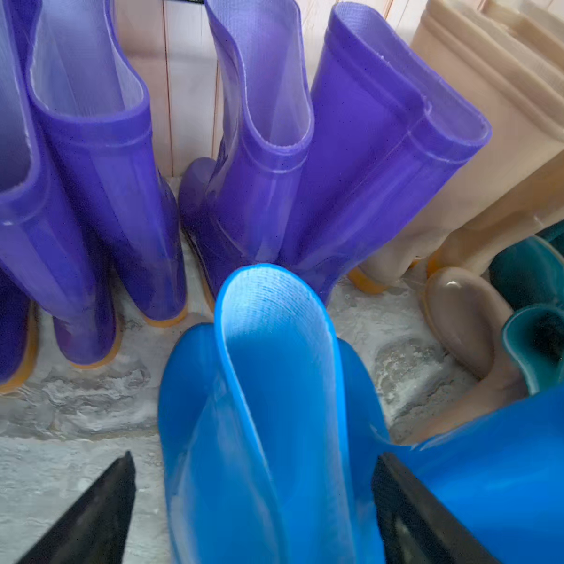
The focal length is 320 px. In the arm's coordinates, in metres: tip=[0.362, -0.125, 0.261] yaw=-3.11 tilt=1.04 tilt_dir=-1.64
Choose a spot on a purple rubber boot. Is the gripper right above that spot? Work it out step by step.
Purple rubber boot: at (235, 194)
Going straight down, the gripper lands at: (213, 492)
Error right in the picture ≈ -0.006 m (measured parallel to the ground, though from here the point appears right of the landing spot)
Error up in the picture ≈ 0.140 m
Picture right, in the arm's axes = (cos(yaw), sin(yaw)) = (cos(-3.11), sin(-3.11)) = (-1.000, -0.032)
Picture up, in the arm's axes = (-sin(yaw), cos(yaw)) = (0.032, -1.000)
Move = error right · picture right + error up · picture up = -0.006 · (-1.000, -0.032) + 0.140 · (0.032, -1.000) = (0.010, -0.140) m
Goal = tip + move = (0.362, -0.125) + (0.010, -0.140) = (0.372, -0.265) m
Distance to move = √(0.010² + (-0.140)²) = 0.140 m
Lined up (within 0.02 m)? 0.140 ≥ 0.02, so no
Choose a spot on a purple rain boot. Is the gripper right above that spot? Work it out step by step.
Purple rain boot: at (398, 130)
Going straight down, the gripper lands at: (213, 492)
Error right in the picture ≈ 0.090 m
Error up in the picture ≈ 0.171 m
Picture right, in the arm's axes = (cos(yaw), sin(yaw)) = (cos(-3.11), sin(-3.11)) = (-1.000, -0.032)
Picture up, in the arm's axes = (-sin(yaw), cos(yaw)) = (0.032, -1.000)
Move = error right · picture right + error up · picture up = 0.090 · (-1.000, -0.032) + 0.171 · (0.032, -1.000) = (-0.085, -0.174) m
Goal = tip + move = (0.362, -0.125) + (-0.085, -0.174) = (0.277, -0.299) m
Distance to move = √((-0.085)² + (-0.174)²) = 0.194 m
Lined up (within 0.02 m)? 0.194 ≥ 0.02, so no
